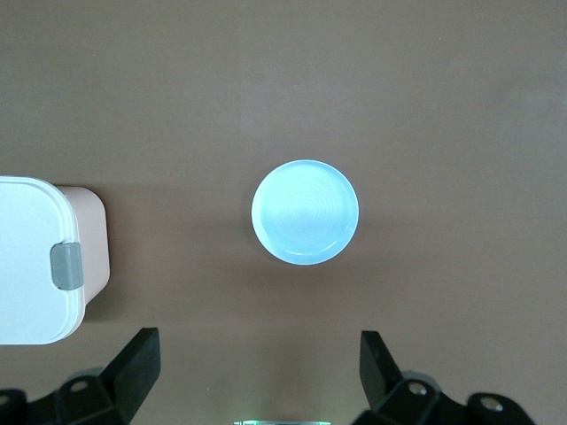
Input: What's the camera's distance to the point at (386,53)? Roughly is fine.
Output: ~22 in.
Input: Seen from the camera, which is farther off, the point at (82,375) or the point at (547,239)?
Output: The point at (547,239).
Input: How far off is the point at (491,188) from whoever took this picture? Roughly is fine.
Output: ~24 in.
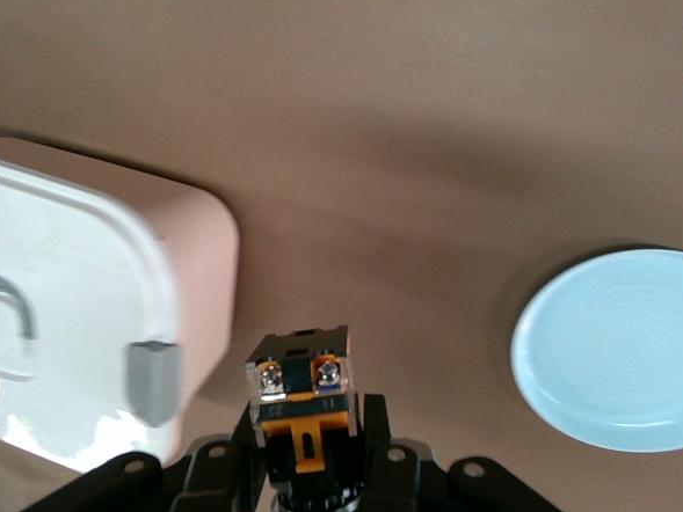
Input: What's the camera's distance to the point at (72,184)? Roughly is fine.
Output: ~11 in.
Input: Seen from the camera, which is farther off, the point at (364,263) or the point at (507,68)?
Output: The point at (364,263).
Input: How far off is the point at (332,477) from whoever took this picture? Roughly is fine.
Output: ~5 in.
